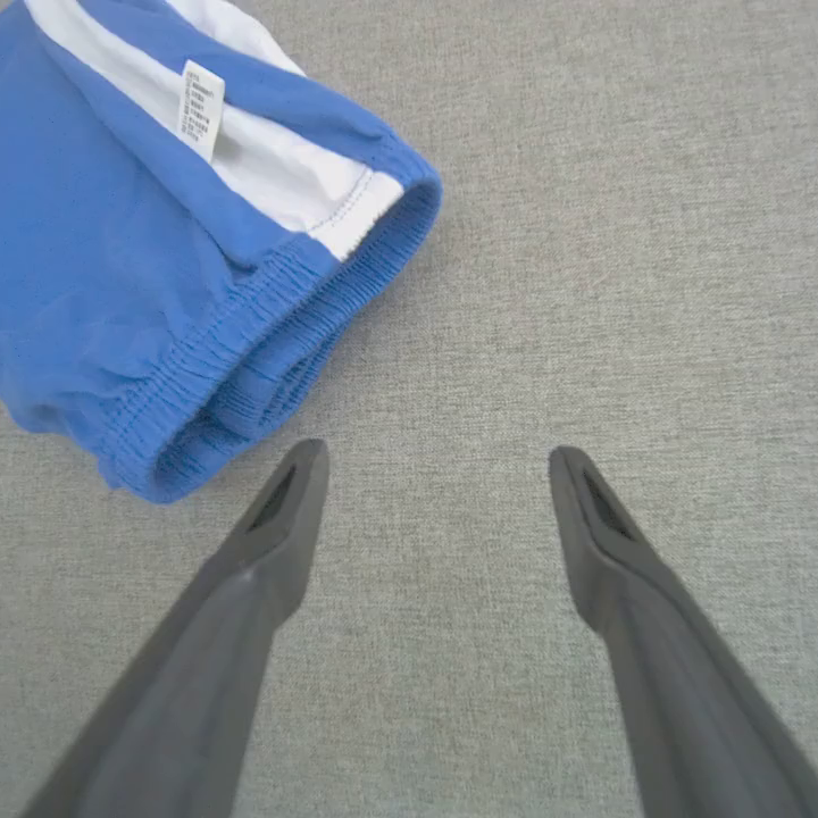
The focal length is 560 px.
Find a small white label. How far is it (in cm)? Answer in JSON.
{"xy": [202, 103], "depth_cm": 18.1}
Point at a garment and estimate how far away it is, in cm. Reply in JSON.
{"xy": [161, 274], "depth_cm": 16.6}
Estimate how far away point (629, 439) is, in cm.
16.4
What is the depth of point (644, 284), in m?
0.171
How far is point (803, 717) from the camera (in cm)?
14.2
